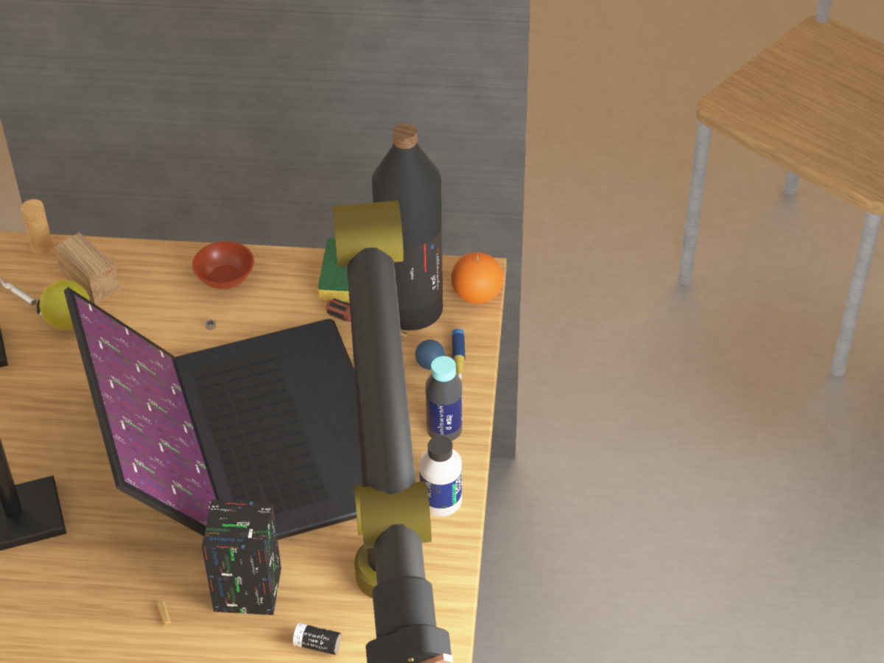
From the viewpoint of this photo, the bowl located at (223,264) is 2.40 metres away.
The surface at (405,266) sits 2.22 metres from the camera.
Along the camera's viewing axis, the box located at (241,557) is 1.92 metres out.
